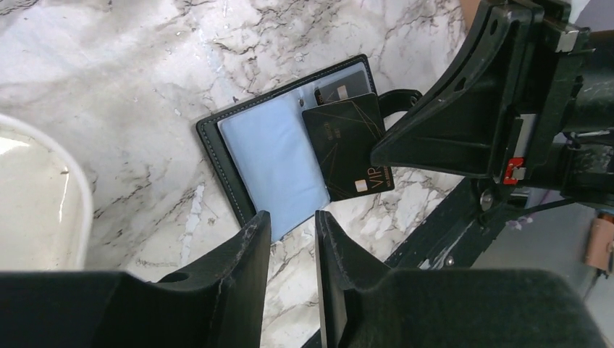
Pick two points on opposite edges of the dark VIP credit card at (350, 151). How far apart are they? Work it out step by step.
True size ≈ 7.9 cm
Opposite edges: (338, 102), (362, 195)
Size in pixels = √((362 − 338)² + (195 − 102)²) = 96 px
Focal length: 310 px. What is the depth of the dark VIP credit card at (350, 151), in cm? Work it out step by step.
Depth = focal length × true size ÷ size in pixels = 310 × 7.9 ÷ 96 = 25.5 cm
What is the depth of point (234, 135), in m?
0.214
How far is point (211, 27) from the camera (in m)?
0.198
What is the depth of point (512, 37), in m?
0.158
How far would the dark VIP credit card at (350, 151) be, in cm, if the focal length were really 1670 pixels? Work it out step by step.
Depth = focal length × true size ÷ size in pixels = 1670 × 7.9 ÷ 96 = 137.4 cm
